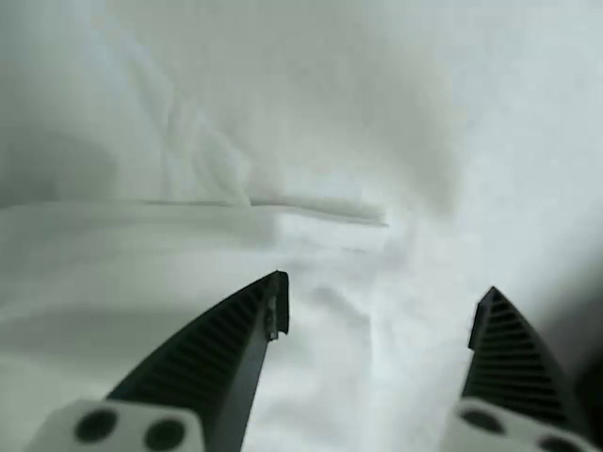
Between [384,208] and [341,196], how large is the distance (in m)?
0.015

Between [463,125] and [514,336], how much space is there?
0.061 m

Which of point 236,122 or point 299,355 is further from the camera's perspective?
point 299,355

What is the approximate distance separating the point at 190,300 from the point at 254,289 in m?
0.038

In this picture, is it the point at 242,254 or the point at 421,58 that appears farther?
the point at 242,254

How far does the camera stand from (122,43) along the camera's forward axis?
119 millimetres

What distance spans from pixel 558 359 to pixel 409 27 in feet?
0.421

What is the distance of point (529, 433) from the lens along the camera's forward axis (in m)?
0.071

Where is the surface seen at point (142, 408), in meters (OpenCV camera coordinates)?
(-0.030, 0.032, 0.076)

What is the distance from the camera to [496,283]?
0.145m

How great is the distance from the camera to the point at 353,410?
0.559ft

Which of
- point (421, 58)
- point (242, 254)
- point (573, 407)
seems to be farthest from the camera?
point (242, 254)

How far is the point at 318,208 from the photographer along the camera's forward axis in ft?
0.448

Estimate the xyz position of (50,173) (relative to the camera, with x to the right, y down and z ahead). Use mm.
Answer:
(-82, -17, 134)

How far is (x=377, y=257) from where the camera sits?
0.143m

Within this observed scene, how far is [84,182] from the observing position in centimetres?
13.5

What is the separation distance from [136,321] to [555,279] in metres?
0.148

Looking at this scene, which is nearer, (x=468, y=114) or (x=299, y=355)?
(x=468, y=114)

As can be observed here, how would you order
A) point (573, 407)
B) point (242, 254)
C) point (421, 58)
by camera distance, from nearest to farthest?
1. point (573, 407)
2. point (421, 58)
3. point (242, 254)

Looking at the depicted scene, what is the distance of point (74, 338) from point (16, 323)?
2.2cm

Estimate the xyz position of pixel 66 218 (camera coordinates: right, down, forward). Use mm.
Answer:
(-80, -2, 140)

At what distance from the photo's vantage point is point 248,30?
0.384 ft

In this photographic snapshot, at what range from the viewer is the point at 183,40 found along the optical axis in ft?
0.388
